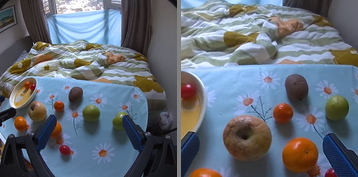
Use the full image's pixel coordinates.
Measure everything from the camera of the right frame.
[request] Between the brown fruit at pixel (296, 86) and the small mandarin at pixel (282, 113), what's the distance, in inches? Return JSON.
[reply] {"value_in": 2.7}
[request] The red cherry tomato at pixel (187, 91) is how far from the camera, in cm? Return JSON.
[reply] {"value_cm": 26.3}
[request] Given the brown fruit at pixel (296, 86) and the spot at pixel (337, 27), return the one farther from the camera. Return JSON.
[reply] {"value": "spot at pixel (337, 27)"}
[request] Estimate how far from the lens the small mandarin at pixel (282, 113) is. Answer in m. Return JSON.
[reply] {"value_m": 0.257}
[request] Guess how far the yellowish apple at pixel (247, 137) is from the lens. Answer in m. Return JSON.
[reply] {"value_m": 0.198}
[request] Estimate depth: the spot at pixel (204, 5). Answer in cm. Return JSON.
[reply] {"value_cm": 101.0}
